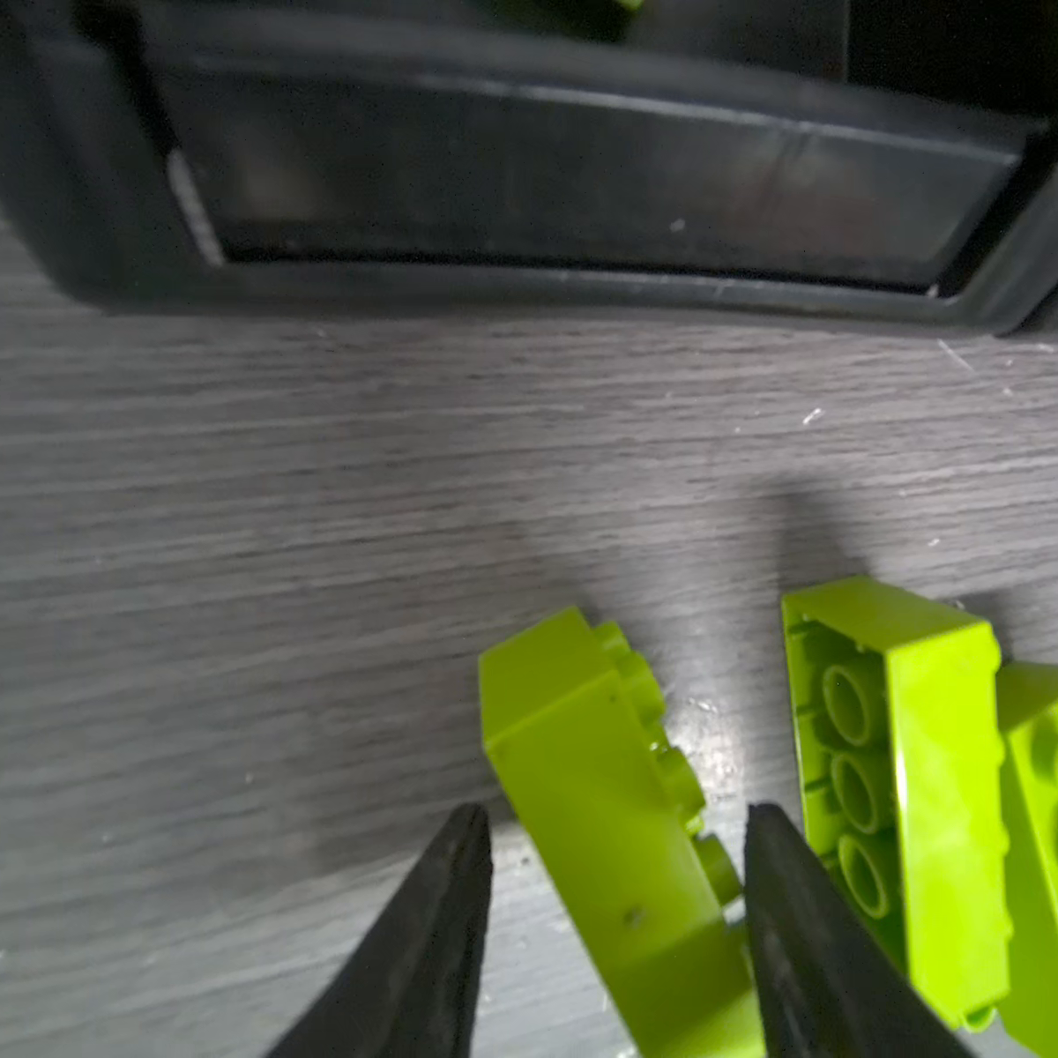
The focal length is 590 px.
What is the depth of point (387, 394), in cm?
9.6
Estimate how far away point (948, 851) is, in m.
0.10
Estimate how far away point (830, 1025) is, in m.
0.07
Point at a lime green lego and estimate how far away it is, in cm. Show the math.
Location: (604, 791)
Edges: (554, 885), (699, 814)
Apparent size = sqrt((699 - 554)**2 + (885 - 814)**2) = 161 px
Real size ~ 2.1 cm
Depth = focal length * real size / apparent size = 590 * 2.1 / 161 = 7.7 cm
